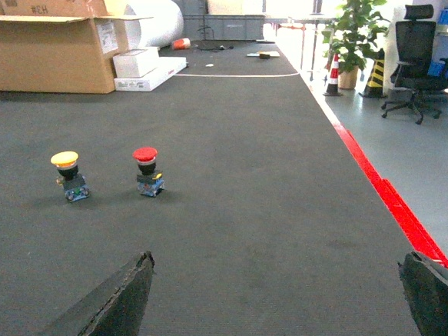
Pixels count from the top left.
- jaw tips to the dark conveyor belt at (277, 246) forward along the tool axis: 10.2 inches
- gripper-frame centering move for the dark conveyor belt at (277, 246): 1.1 inches to the right, 8.4 inches down
